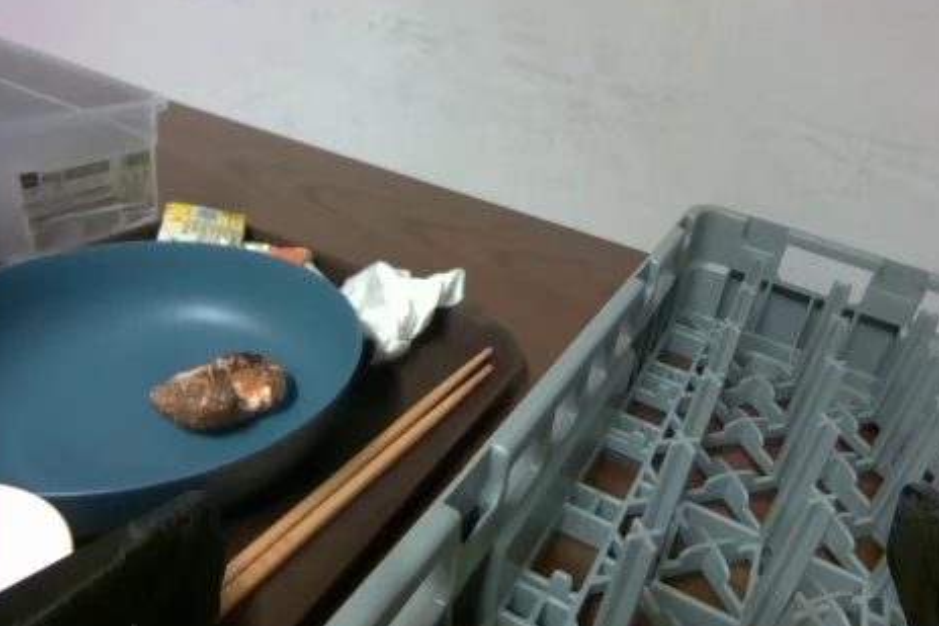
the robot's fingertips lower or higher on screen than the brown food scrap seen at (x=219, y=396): lower
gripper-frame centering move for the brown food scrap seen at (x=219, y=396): left 16.4 cm, then down 10.0 cm
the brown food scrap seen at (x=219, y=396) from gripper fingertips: 27.4 cm
